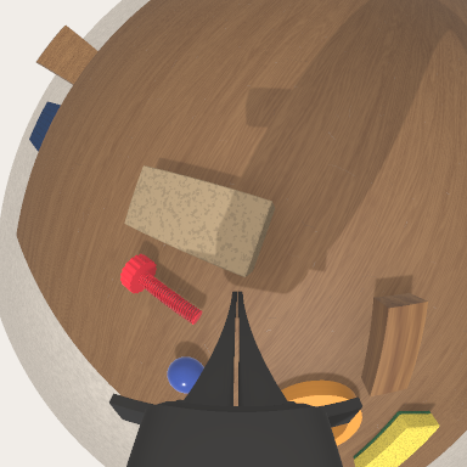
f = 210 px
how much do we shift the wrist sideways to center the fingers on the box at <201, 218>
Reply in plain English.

Just about 1.1 inches left.

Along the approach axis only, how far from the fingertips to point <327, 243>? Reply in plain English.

About 0.5 inches.

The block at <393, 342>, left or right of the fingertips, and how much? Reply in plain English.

About 4.9 inches right.

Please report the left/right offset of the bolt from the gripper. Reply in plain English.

About 3.6 inches left.

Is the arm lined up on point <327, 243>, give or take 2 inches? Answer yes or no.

no

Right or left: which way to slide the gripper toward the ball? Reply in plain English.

The answer is left.

